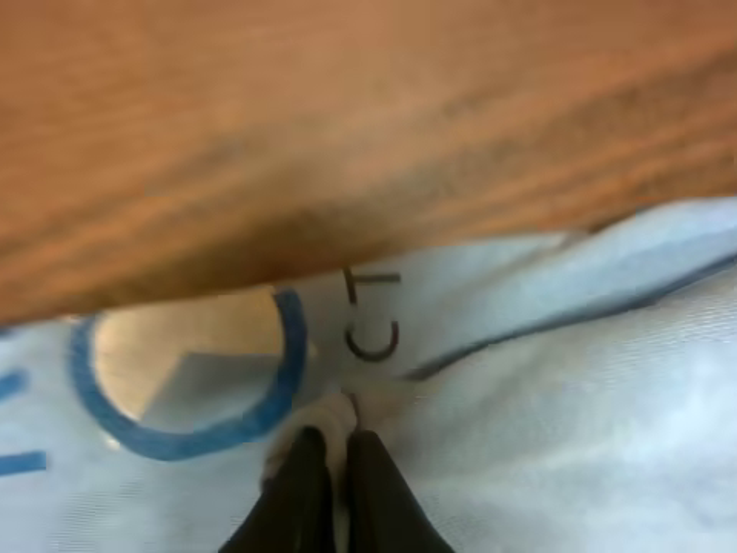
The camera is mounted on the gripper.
Find the depth of the surface at (145,180). Report lengths in cm. No need to be exact. Say it as you would aloud.
Thirteen centimetres.

Is the surface at (605,252) more than 5 centimetres from where the picture was taken? Reply YES or NO.
YES.

What's the depth of the surface at (122,221) in this frame, in cm? No need to be exact. Say it as you would aloud.
Thirteen centimetres.

The surface at (387,294) — depth, in cm? No need to be exact. Say it as you would aloud.
Thirteen centimetres.

Roughly how far is the surface at (605,252) from the surface at (387,294) in the actual scene, in cm? No need to be exact. Say it as you would aloud.
Six centimetres.

For the log: distance between the surface at (624,364) and the surface at (485,283), in cm? No need to be exact. Say it as you would aloud.
Four centimetres.

